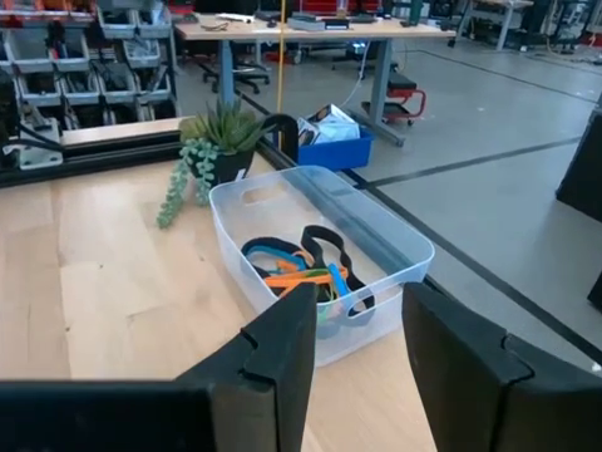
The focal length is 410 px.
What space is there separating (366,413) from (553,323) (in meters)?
1.51

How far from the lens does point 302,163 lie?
2375mm

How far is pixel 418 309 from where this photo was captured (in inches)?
3.59

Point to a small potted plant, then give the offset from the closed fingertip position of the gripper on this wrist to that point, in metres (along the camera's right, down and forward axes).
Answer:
[210,145], offset (-0.131, -0.122, 0.416)

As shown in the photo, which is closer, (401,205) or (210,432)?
(210,432)

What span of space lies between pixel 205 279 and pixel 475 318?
0.36m

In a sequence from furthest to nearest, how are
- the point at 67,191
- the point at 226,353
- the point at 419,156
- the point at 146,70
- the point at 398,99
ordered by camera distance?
the point at 398,99, the point at 419,156, the point at 146,70, the point at 67,191, the point at 226,353

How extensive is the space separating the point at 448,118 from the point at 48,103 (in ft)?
9.39

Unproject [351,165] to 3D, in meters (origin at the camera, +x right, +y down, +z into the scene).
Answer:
(0.320, -0.379, 2.527)

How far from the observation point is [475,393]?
6.5cm

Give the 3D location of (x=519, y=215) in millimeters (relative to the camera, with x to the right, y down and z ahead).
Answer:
(1182, -57, 2133)

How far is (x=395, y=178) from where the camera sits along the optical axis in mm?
2462

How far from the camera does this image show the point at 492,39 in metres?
6.04

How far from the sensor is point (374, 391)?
309 millimetres

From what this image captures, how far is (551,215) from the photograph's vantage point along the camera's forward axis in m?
2.15

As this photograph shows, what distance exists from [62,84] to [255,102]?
5.623 feet

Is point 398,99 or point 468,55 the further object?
point 468,55

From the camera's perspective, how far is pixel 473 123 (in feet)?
10.94
